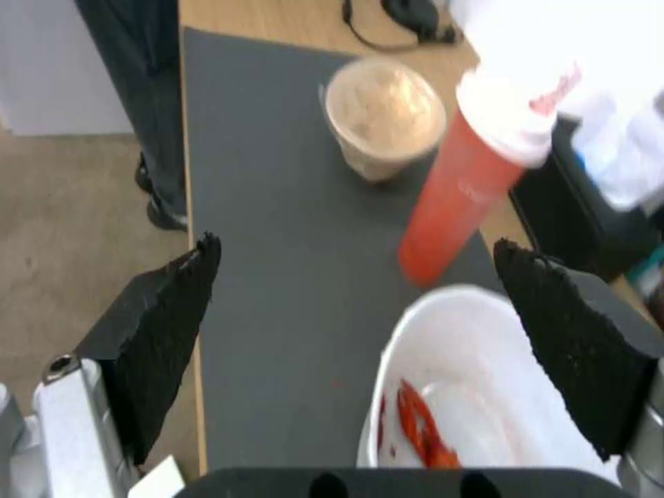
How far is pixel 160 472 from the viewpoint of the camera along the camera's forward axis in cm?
79.3

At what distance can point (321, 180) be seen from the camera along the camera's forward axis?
1.503 ft

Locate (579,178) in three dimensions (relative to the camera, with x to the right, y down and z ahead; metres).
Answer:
(0.363, -0.077, 0.490)

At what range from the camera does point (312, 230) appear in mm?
413

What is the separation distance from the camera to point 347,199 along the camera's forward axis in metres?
0.456

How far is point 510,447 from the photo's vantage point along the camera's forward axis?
0.338 metres

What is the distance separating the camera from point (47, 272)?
1.020m

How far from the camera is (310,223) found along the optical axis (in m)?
0.418

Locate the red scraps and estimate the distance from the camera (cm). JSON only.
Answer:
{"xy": [422, 432], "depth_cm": 31.4}

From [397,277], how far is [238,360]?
0.204m

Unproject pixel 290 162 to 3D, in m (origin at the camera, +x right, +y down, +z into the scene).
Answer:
(-0.057, -0.087, 0.457)

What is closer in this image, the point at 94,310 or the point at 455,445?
the point at 455,445

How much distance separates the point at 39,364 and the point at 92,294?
0.613 ft

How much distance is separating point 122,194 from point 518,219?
1273 mm

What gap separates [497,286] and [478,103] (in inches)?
9.47

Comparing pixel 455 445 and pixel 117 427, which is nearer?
pixel 117 427

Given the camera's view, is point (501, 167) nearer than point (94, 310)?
Yes

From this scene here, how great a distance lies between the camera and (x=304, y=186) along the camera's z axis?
444 mm
